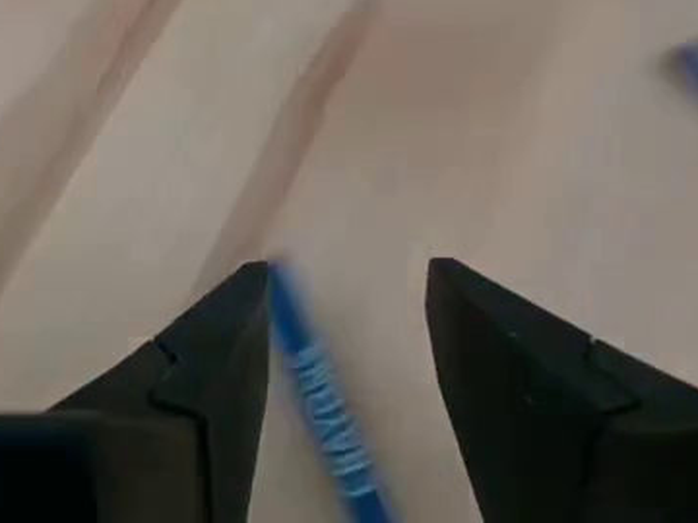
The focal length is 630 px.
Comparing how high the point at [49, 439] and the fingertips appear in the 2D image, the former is lower.
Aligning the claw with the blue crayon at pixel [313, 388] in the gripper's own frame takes 5 mm to the left and 35 mm down.
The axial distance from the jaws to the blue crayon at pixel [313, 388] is 15 mm.
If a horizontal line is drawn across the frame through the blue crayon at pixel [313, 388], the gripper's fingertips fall above it.
